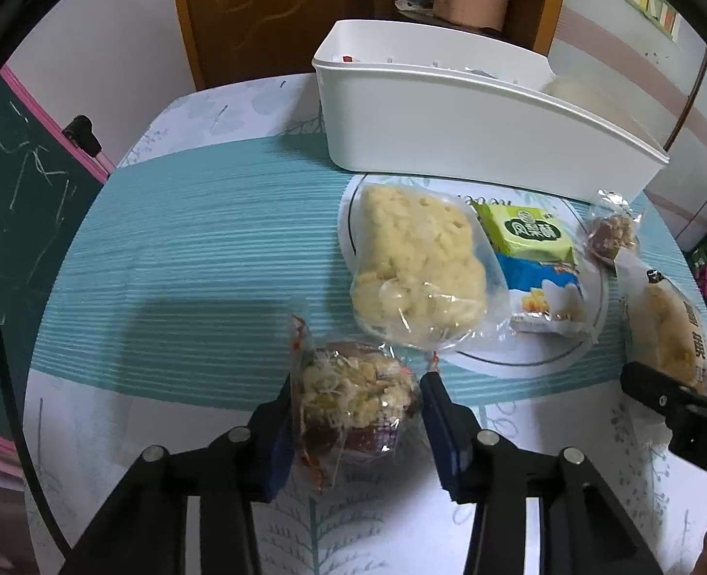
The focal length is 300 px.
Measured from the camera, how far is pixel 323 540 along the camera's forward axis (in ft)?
0.298

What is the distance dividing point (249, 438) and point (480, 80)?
19.6 centimetres

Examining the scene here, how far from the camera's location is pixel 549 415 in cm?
11.6

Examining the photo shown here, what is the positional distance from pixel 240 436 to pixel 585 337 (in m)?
0.183

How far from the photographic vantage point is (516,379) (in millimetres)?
127

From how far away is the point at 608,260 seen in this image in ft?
0.511

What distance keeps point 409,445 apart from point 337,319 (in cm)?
6.9

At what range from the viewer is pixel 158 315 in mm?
146

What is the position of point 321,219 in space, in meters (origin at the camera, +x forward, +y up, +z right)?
(0.181, 0.042, -0.020)

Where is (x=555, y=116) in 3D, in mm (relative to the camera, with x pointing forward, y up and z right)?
(137, 113, 129)

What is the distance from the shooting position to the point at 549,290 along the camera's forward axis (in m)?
0.130

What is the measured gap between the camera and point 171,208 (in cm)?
19.3

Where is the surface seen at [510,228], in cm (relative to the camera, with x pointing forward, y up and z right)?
(15.6, 3.6, 9.1)

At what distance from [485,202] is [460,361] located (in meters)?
0.122

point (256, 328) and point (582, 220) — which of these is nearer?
point (256, 328)

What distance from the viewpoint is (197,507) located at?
0.095 meters

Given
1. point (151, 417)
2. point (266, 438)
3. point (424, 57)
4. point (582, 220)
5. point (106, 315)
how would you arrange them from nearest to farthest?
1. point (266, 438)
2. point (151, 417)
3. point (106, 315)
4. point (582, 220)
5. point (424, 57)

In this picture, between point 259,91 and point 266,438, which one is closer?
point 266,438

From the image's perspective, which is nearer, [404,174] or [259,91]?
[404,174]

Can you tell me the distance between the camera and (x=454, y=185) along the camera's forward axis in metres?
0.200

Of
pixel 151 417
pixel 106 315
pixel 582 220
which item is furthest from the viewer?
pixel 582 220

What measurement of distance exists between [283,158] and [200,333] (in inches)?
5.91

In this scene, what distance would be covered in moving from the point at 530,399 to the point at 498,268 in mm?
69
